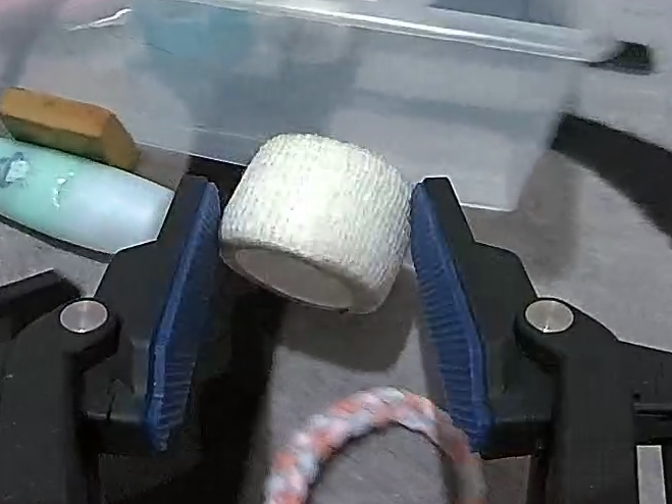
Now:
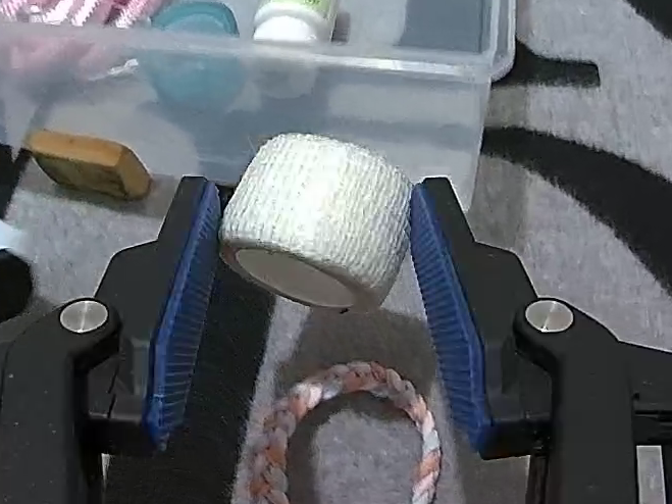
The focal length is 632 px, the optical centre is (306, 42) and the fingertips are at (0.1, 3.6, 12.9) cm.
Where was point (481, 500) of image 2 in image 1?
out of view
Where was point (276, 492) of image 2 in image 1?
out of view
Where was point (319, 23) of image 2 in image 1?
out of view
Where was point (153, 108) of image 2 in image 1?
[145, 68]
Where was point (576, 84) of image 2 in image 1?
[628, 69]
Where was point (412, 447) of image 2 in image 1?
[447, 487]
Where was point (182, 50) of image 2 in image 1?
out of view
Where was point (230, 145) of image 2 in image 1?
[234, 118]
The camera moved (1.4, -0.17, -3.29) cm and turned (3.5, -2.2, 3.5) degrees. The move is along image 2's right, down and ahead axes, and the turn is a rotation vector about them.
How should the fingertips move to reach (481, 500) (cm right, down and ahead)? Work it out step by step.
Same point in image 1: out of view, so can't triangulate
Depth ≈ 12.3 cm
Right of the camera ≈ 4.4 cm
Down from the camera ≈ 11.5 cm
From the fingertips = (right, down, depth) - fingertips = (4.4, 11.5, 12.3) - (0.1, 3.6, 12.9) = (4.3, 7.9, -0.6) cm
Is that point where the fingertips would close? no
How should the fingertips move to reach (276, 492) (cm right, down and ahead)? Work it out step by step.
Same point in image 1: out of view, so can't triangulate
Depth ≈ 12.3 cm
Right of the camera ≈ -0.7 cm
Down from the camera ≈ 10.8 cm
From the fingertips = (right, down, depth) - fingertips = (-0.7, 10.8, 12.3) - (0.1, 3.6, 12.9) = (-0.8, 7.2, -0.6) cm
Is that point where the fingertips would close? no
